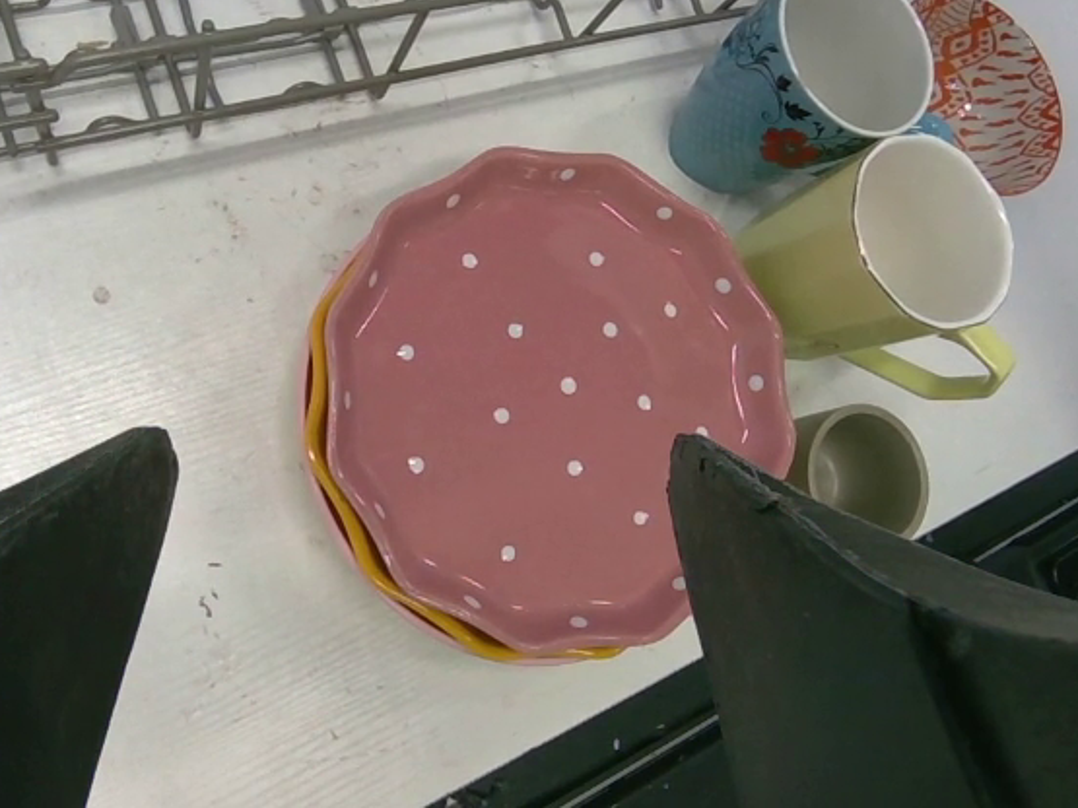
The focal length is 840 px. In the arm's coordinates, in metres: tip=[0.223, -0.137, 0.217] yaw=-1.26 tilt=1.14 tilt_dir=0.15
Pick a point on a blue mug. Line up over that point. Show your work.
Blue mug: at (764, 88)
Where the gripper would land: (269, 502)
Offset right in the picture ≈ 0.185 m
Offset up in the picture ≈ 0.172 m
Picture right, in the arm's axes = (cos(yaw), sin(yaw)) = (cos(-1.26), sin(-1.26)) = (0.306, -0.952)
Picture up, in the arm's axes = (-sin(yaw), cos(yaw)) = (0.952, 0.306)
Move = offset right × picture right + offset up × picture up = 0.185 × (0.306, -0.952) + 0.172 × (0.952, 0.306) = (0.220, -0.123) m
New position = tip + move = (0.223, -0.137) + (0.220, -0.123) = (0.443, -0.260) m
Distance to move = √(0.220² + (-0.123)²) = 0.252 m
Lined up before the move (within 0.02 m)? 0.252 ≥ 0.02, so no
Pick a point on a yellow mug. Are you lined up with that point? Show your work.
Yellow mug: at (923, 272)
Where the gripper would land: (269, 502)
Offset right in the picture ≈ 0.260 m
Offset up in the picture ≈ 0.098 m
Picture right, in the arm's axes = (cos(yaw), sin(yaw)) = (cos(-1.26), sin(-1.26)) = (0.306, -0.952)
Picture up, in the arm's axes = (-sin(yaw), cos(yaw)) = (0.952, 0.306)
Move = offset right × picture right + offset up × picture up = 0.260 × (0.306, -0.952) + 0.098 × (0.952, 0.306) = (0.173, -0.218) m
New position = tip + move = (0.223, -0.137) + (0.173, -0.218) = (0.396, -0.355) m
Distance to move = √(0.173² + (-0.218)²) = 0.278 m
Lined up (within 0.02 m)? 0.278 ≥ 0.02, so no
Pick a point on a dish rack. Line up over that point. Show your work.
Dish rack: at (105, 6)
Where the gripper would land: (269, 502)
Offset right in the picture ≈ -0.082 m
Offset up in the picture ≈ 0.207 m
Picture right, in the arm's axes = (cos(yaw), sin(yaw)) = (cos(-1.26), sin(-1.26)) = (0.306, -0.952)
Picture up, in the arm's axes = (-sin(yaw), cos(yaw)) = (0.952, 0.306)
Move = offset right × picture right + offset up × picture up = -0.082 × (0.306, -0.952) + 0.207 × (0.952, 0.306) = (0.172, 0.141) m
New position = tip + move = (0.223, -0.137) + (0.172, 0.141) = (0.395, 0.004) m
Distance to move = √(0.172² + 0.141²) = 0.222 m
Lined up before the move (within 0.02 m)? 0.222 ≥ 0.02, so no
